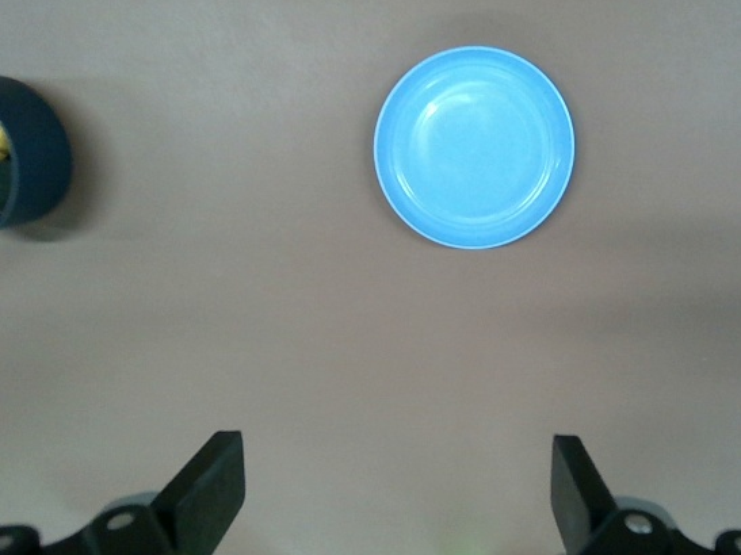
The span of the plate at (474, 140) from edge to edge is 20.1 cm.
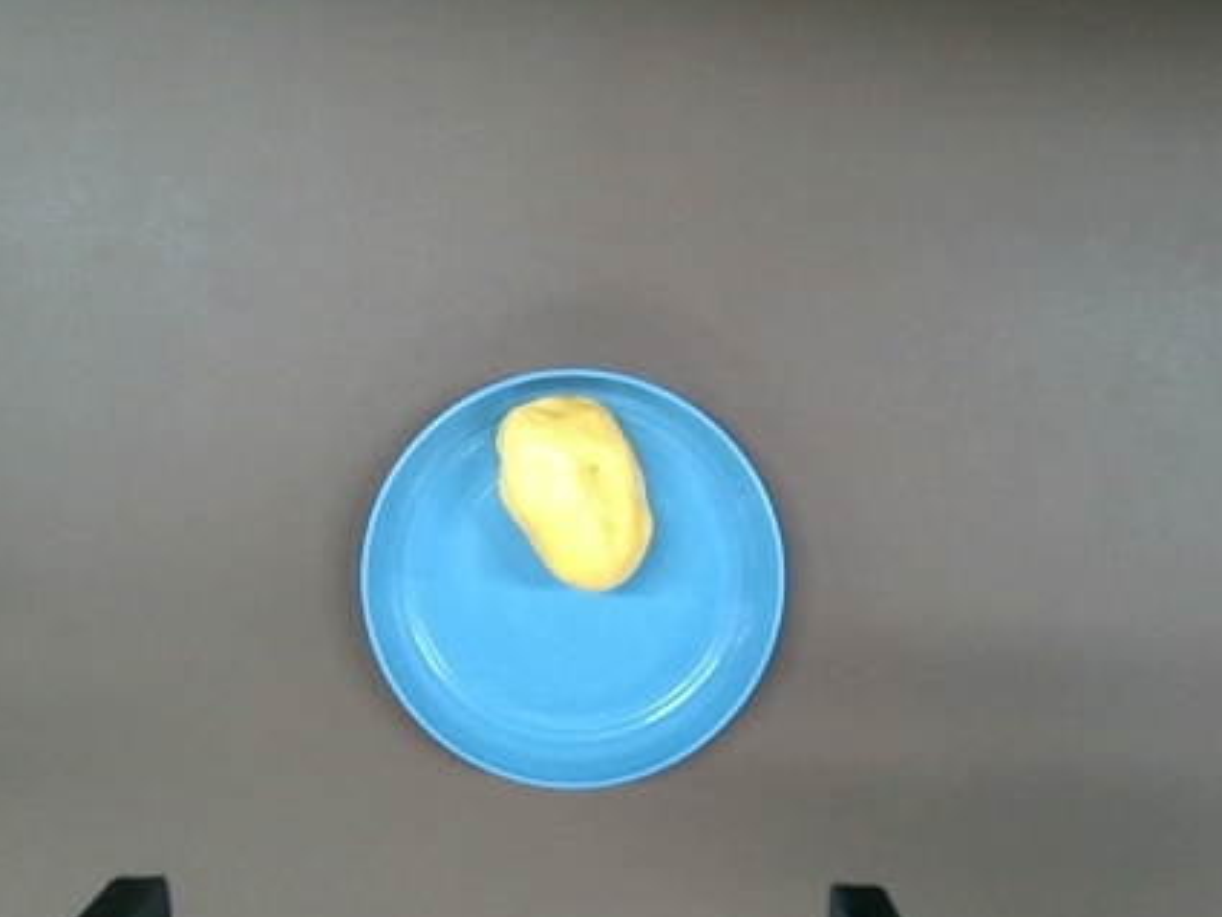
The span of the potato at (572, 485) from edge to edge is 6.2 cm.
